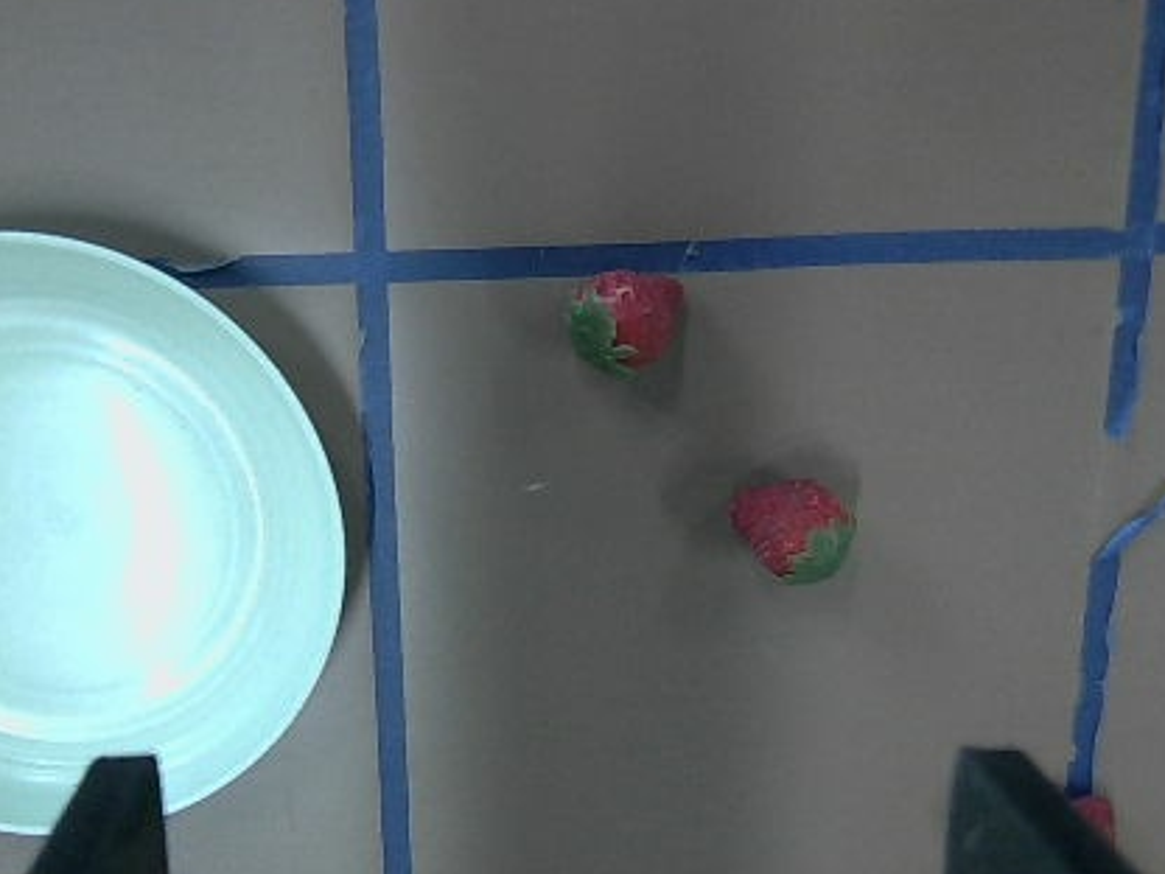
To grasp the strawberry at pixel 625,312, what opening width is needed?
Options: 3.2 centimeters | 6.2 centimeters
Answer:
3.2 centimeters
Could you estimate how far the strawberry at pixel 625,312 is from the camera?
Options: 17.7 centimeters | 37.9 centimeters
Answer:
37.9 centimeters
